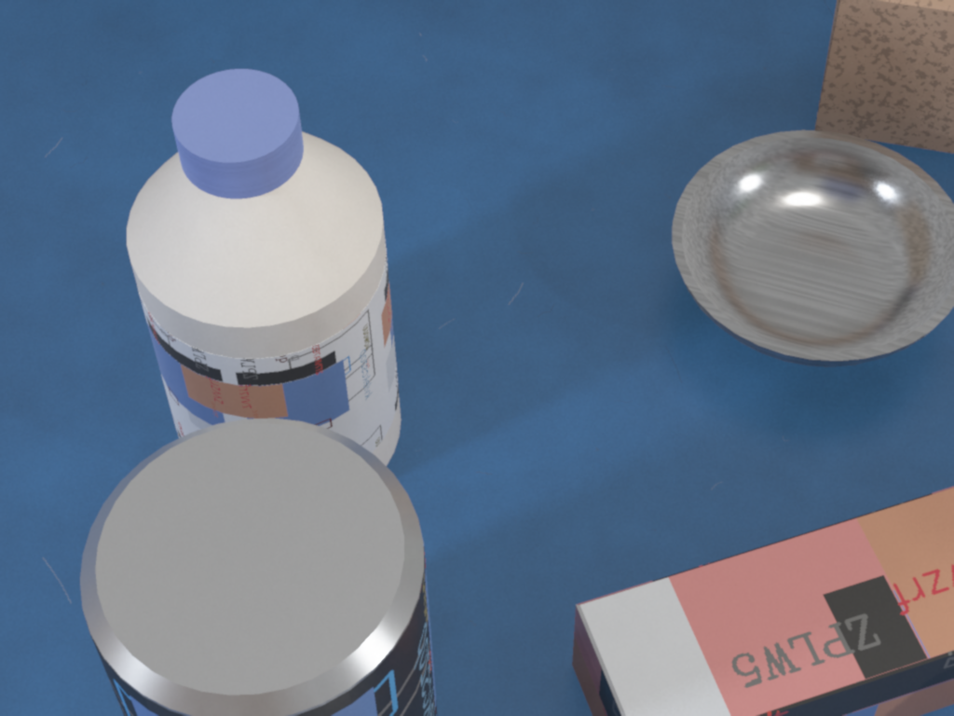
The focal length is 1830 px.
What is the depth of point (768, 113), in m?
0.61
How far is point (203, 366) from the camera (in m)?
0.47
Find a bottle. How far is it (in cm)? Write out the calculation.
Position in the image: (265, 269)
Edge pixels: (137, 282), (386, 260)
Size in pixels = √((386 - 137)² + (282 - 260)²) = 250 px
Physical size ≈ 6.3 cm
Depth = focal length × physical size / size in pixels = 1830 × 6.3 / 250 = 46.1 cm
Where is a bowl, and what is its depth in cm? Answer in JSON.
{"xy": [817, 247], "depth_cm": 57.1}
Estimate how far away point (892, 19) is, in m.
0.56
